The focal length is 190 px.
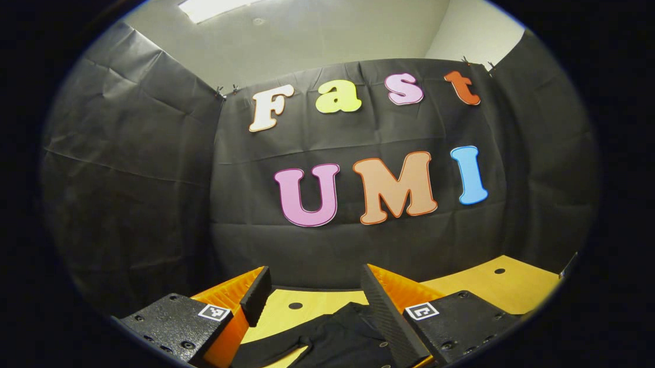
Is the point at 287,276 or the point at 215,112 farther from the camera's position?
the point at 215,112

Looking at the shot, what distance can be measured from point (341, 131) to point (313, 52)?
1.862m

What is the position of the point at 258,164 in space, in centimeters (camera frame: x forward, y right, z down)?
(88.4, -34.4, -11.3)

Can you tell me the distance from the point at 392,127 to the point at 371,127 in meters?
0.094

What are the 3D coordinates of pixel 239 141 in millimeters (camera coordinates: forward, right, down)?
(947, -495, -275)

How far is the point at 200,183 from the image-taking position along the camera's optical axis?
81.7 centimetres

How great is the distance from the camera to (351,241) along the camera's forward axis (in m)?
0.719

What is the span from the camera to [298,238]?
29.99 inches

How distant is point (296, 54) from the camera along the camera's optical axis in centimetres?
176.4

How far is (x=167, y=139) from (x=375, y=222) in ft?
3.254

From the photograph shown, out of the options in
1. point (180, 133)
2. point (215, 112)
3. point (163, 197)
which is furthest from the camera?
point (215, 112)

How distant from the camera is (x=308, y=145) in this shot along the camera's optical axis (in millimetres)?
841

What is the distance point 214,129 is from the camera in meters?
0.972

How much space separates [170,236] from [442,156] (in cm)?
122.4

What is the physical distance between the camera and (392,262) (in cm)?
67.7

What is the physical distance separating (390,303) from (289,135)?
2.931 ft

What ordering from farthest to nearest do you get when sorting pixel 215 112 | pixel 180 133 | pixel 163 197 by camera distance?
1. pixel 215 112
2. pixel 180 133
3. pixel 163 197

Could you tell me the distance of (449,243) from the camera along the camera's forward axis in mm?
634

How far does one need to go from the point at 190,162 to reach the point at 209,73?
2047 mm

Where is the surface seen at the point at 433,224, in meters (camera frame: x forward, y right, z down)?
(0.666, 0.438, 0.192)

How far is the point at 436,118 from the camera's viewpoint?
716 millimetres

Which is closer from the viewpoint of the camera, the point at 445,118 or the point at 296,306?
the point at 296,306
